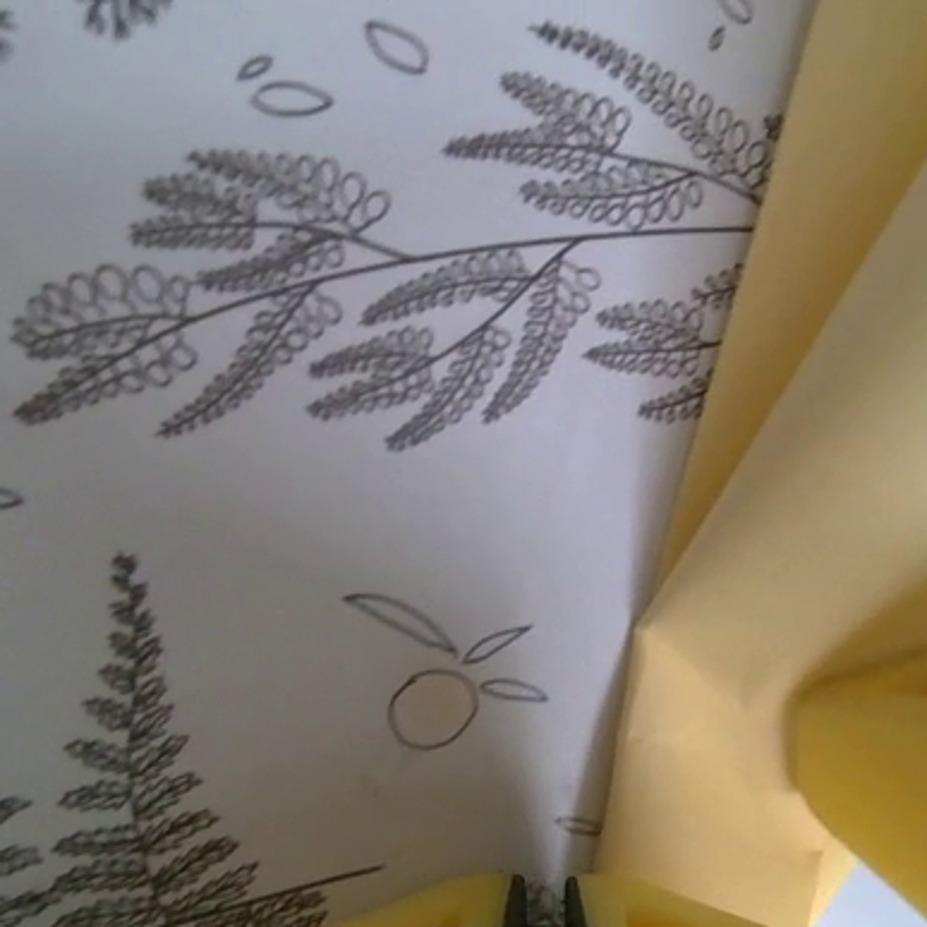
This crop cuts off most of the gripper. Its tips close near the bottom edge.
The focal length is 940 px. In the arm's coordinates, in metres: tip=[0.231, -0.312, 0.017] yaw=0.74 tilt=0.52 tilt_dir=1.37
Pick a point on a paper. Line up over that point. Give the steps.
Paper: at (125, 707)
Spot straight below the gripper: (534, 898)
Error right in the image ≈ -0.037 m
Error up in the image ≈ 0.026 m
Image right, in the arm's axes = (cos(yaw), sin(yaw)) = (cos(0.74), sin(0.74)) = (0.738, 0.674)
Image up, in the arm's axes = (-sin(yaw), cos(yaw)) = (-0.674, 0.738)
Move = error right * image right + error up * image up = -0.037 * (0.738, 0.674) + 0.026 * (-0.674, 0.738) = (-0.045, -0.006) m
Goal = tip + move = (0.231, -0.312) + (-0.045, -0.006) = (0.186, -0.318) m
Length of the move = sqrt((-0.045)^2 + (-0.006)^2) = 0.045 m
Already lined up (within 0.02 m)? 0.045 >= 0.02, so no
